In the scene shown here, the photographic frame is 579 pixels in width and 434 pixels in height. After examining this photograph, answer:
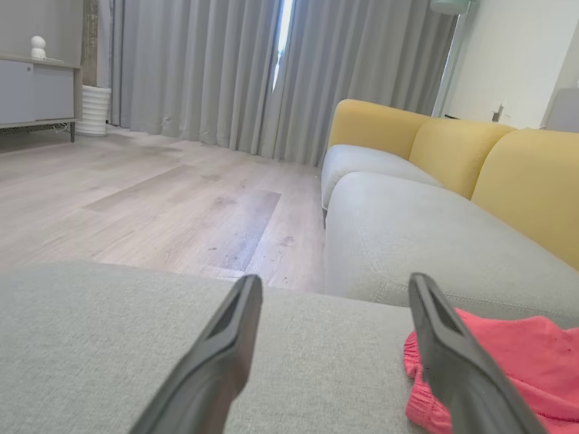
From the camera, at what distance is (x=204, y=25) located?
348.9cm

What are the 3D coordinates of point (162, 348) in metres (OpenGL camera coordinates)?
(-0.099, -0.104, -0.297)

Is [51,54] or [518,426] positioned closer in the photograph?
[518,426]

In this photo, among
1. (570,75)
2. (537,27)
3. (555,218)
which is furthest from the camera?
(537,27)

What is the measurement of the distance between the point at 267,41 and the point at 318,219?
84.28 inches

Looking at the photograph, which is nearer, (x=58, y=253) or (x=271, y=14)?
(x=58, y=253)

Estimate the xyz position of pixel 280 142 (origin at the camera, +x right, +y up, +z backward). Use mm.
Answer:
(-76, 696, -3678)

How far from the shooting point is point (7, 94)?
209.5 centimetres

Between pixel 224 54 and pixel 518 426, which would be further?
pixel 224 54

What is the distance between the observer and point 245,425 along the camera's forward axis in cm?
23.0

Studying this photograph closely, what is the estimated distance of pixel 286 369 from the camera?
0.937ft

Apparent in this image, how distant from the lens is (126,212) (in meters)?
1.65

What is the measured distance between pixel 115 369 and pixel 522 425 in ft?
0.92

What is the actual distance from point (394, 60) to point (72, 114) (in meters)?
2.56

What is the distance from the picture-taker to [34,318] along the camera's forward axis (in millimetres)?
324

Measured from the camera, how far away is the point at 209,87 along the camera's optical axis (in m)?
3.60

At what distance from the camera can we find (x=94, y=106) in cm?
297.3

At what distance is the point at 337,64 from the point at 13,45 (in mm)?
2330

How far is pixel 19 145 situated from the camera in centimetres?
241.2

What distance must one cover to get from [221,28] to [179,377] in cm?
382.3

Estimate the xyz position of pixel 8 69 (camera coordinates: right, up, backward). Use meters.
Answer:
(-1.401, 0.734, -2.068)

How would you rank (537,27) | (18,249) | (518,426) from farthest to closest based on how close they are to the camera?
(537,27) → (18,249) → (518,426)

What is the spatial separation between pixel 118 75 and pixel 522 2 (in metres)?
3.23
